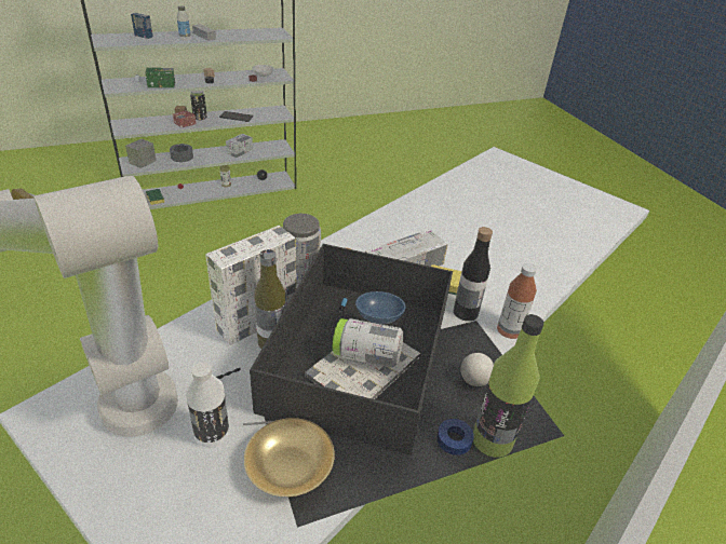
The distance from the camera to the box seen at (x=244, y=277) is 109.9 centimetres.
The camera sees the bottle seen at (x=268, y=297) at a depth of 107.8 centimetres.
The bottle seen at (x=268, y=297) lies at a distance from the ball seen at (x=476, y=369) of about 42.8 centimetres.
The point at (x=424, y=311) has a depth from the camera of 129.0 centimetres.
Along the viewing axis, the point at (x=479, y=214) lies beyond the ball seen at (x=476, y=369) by 56.3 centimetres.
